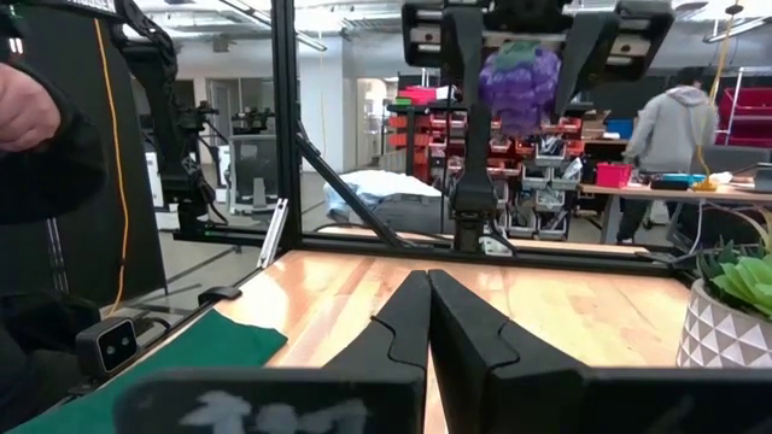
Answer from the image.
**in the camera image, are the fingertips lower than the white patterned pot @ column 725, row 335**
No

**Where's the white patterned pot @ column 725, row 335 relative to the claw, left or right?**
Right

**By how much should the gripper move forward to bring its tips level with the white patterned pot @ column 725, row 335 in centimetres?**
14.9 centimetres

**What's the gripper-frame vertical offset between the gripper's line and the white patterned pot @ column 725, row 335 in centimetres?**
13.1 centimetres down

